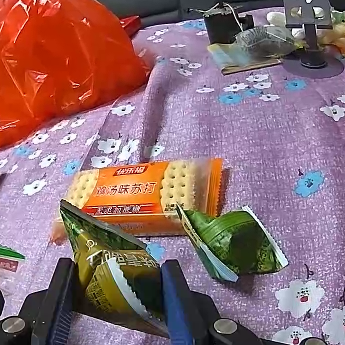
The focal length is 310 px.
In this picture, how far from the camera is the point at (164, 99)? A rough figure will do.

34 cm from the camera.

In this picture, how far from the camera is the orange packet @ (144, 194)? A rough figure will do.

21 cm from the camera.

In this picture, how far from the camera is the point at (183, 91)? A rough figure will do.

36 cm from the camera.

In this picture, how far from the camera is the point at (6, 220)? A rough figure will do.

26 cm from the camera.

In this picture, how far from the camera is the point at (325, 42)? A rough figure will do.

35 cm from the camera.

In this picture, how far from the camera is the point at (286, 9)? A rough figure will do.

32 cm from the camera.

